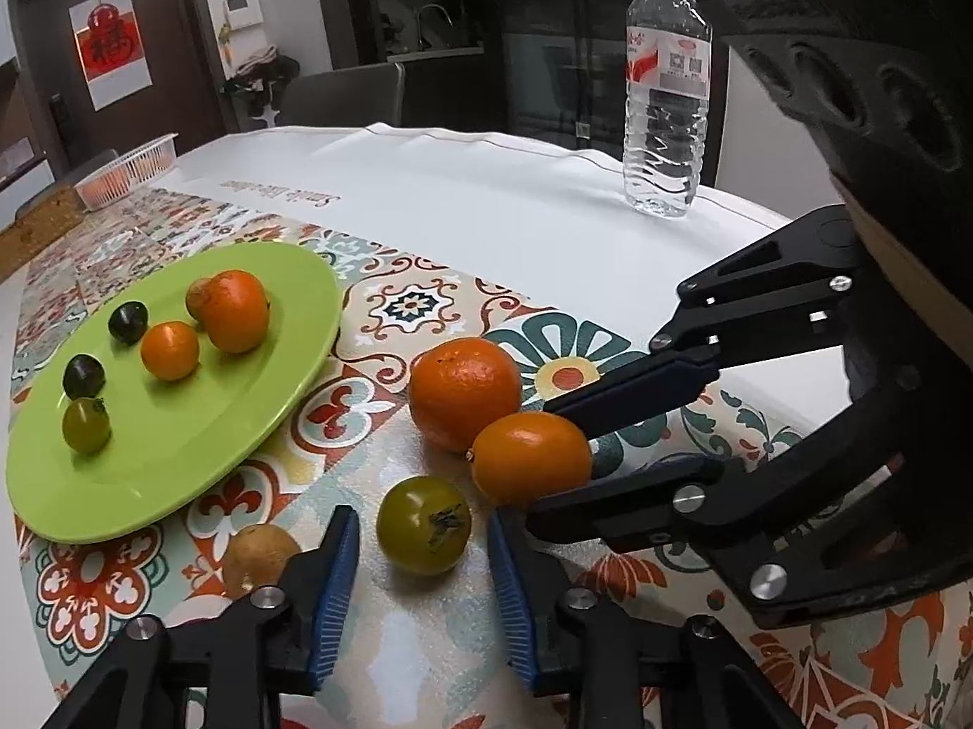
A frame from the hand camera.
What would you say the width of the green tomato located at 423,525 is? Answer in inches.

1.1 inches.

Is the table located at 498,184 or is the green tomato located at 423,525 the farther one from the camera?

The table.

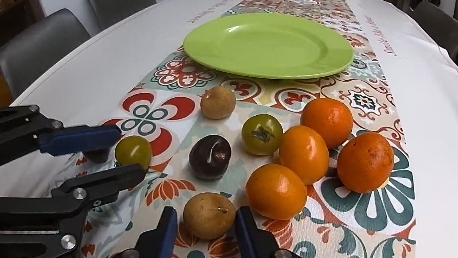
What would you say the width of the dark plum located at 210,156 is? Answer in inches.

1.0 inches.

Is the brown round fruit located at 209,216 or is the green plate located at 268,45 the farther one from the camera?

The green plate.

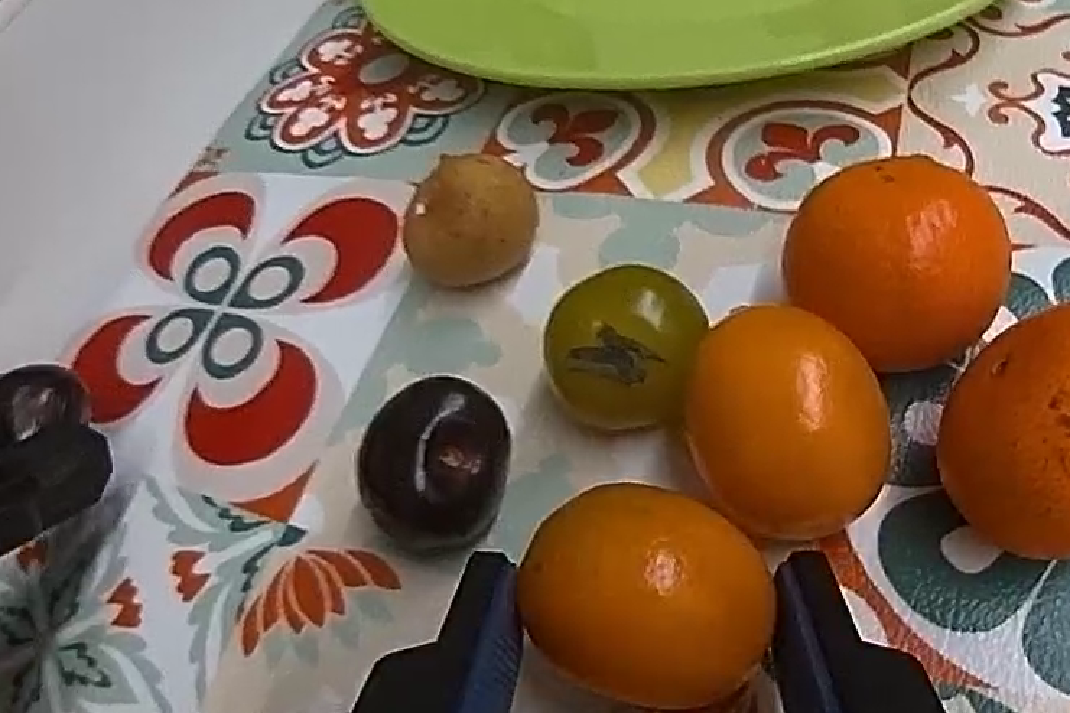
Is the tan fruit located at 468,220 or is the green tomato located at 624,344 the farther one from the camera?

The tan fruit.

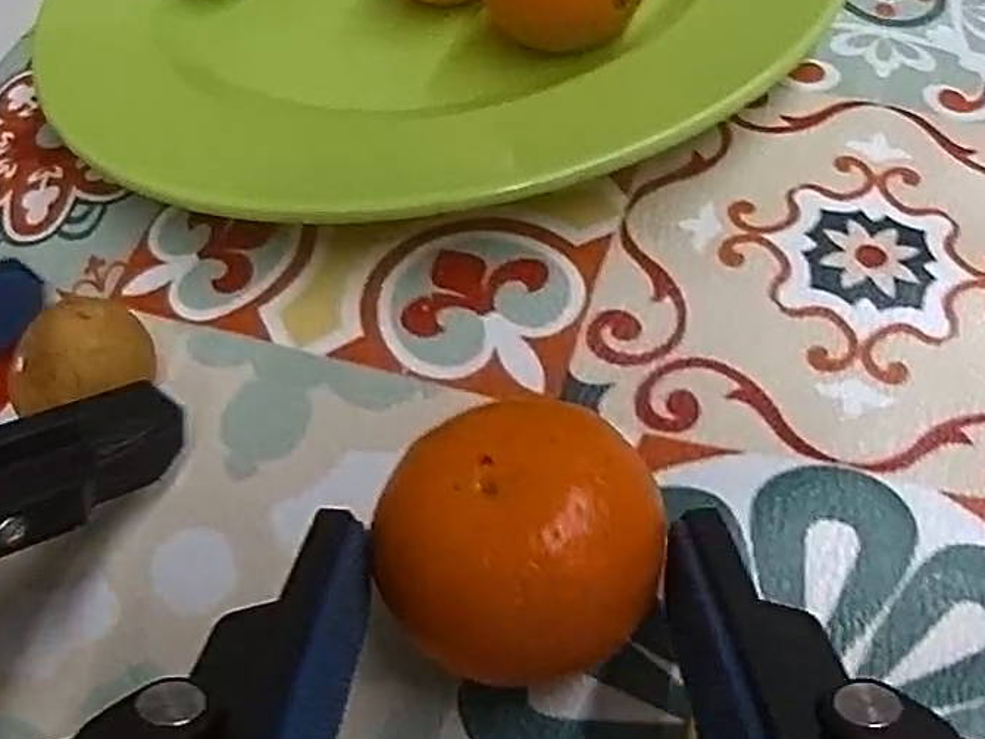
Is the green plate located at 355,144 or is the brown fruit located at 83,357 the farther one from the camera?

The green plate.

